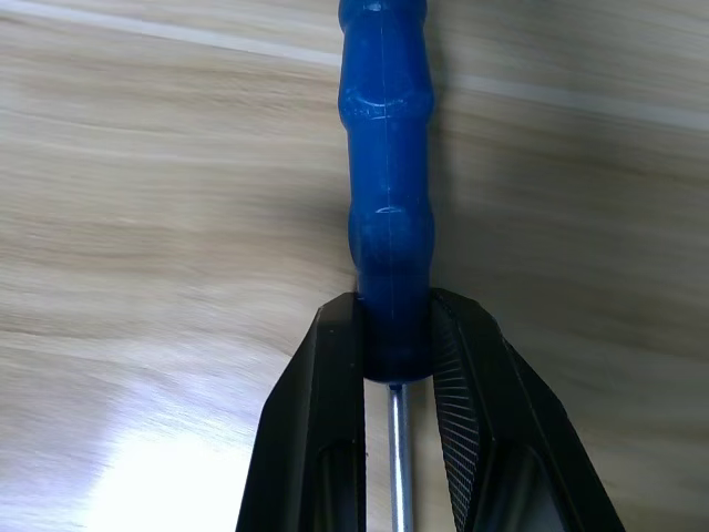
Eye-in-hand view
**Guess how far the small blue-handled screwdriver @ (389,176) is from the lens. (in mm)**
89 mm

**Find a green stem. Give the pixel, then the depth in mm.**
I can't spot any green stem.

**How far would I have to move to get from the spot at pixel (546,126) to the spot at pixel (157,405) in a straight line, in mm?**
126 mm

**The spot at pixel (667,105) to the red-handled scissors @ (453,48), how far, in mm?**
The camera can't see the red-handled scissors from here.

